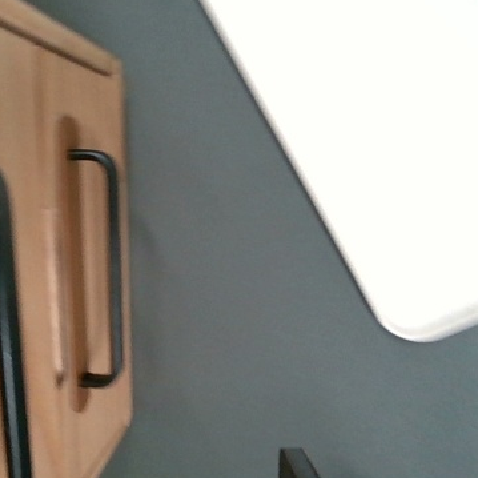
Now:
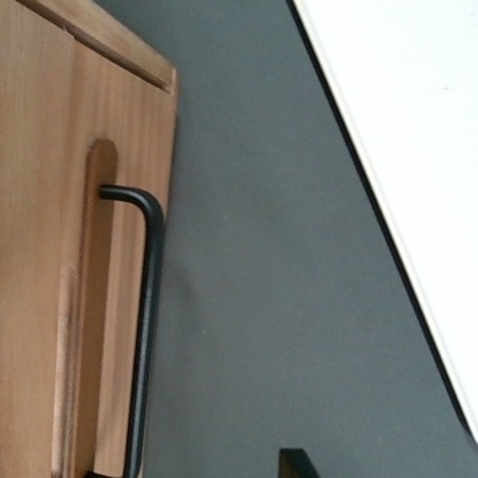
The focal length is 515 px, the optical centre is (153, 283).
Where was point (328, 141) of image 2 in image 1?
[242, 108]
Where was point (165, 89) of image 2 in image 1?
[111, 77]
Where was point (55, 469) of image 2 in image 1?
[58, 368]
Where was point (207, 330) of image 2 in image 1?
[169, 271]
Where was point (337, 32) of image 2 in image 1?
[237, 22]
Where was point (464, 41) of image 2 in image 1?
[330, 20]
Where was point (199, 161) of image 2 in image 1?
[145, 136]
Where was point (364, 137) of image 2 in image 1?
[268, 101]
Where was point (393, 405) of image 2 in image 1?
[319, 308]
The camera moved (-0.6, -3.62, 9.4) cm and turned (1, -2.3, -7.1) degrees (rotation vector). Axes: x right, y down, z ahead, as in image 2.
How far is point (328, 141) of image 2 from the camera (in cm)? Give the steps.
In image 1: (242, 108)
Lens distortion: small
Corrected for the turn = (242, 108) rotated by (-1, 2.3, 7.1) degrees = (283, 130)
Disparity in x = 283 - 328 = -45 px
Pixels from centre = 283 - 153 = 130 px
Depth = (focal length * move right - pixels from centre * move ahead) / disparity = (515 * (-0.6) - 130 * 9.4) / (-45) = (-309 - 1222) / (-45) = -1531 / (-45) = 34.0 cm
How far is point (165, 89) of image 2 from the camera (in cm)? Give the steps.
In image 1: (111, 77)
Lens distortion: small
Corrected for the turn = (111, 77) rotated by (-1, 2.3, 7.1) degrees = (157, 85)
Disparity in x = 157 - 165 = -8 px, too small to triangulate
Depth ≈ 34.7 cm
